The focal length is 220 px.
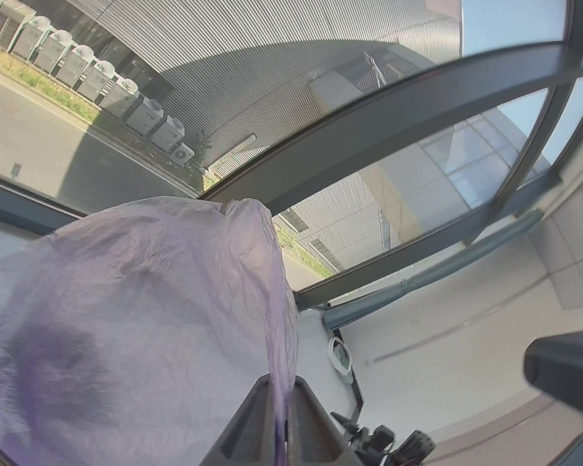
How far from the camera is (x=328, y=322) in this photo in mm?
2212

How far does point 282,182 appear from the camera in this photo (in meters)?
0.56

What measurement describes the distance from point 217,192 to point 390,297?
6.711 feet

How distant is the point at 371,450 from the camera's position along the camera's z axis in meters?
0.29

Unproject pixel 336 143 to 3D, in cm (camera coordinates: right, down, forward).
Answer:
(11.2, -22.2, 53.4)

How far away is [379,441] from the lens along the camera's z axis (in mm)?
295

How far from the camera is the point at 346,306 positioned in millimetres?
2195

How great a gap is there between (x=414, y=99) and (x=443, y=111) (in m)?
0.08

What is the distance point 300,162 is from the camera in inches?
21.85

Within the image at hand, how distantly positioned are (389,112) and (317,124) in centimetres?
18.6

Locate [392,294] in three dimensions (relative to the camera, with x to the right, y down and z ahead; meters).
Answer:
(1.038, 0.601, 2.093)

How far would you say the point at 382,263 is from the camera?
1.66 meters

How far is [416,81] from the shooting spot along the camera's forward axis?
0.49 meters

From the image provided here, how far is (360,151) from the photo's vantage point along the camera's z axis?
507mm

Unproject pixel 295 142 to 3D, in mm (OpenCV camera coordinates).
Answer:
(12, -240, 577)

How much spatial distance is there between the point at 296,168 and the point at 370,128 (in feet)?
0.68
